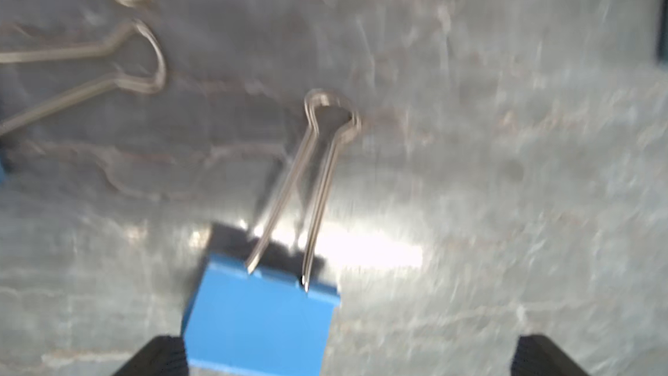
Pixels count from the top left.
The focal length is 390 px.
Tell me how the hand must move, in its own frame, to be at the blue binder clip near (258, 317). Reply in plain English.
Measured from the fingertips in the end effector's frame, the blue binder clip near (258, 317) lies 2.9 centimetres to the left, 2.8 centimetres down and 3.4 centimetres forward.
